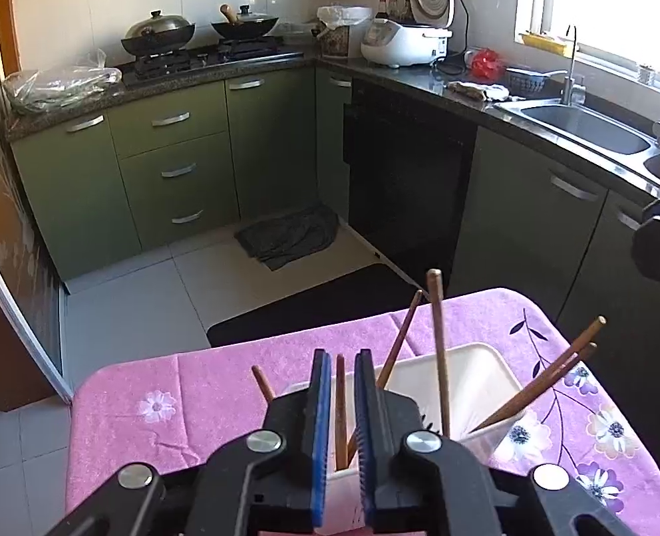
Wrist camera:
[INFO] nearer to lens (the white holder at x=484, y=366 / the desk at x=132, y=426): The white holder.
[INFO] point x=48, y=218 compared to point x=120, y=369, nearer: Point x=120, y=369.
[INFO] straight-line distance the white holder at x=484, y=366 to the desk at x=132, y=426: 34.7 cm.
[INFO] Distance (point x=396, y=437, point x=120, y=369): 44.3 cm.
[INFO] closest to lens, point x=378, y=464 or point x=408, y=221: Point x=378, y=464.
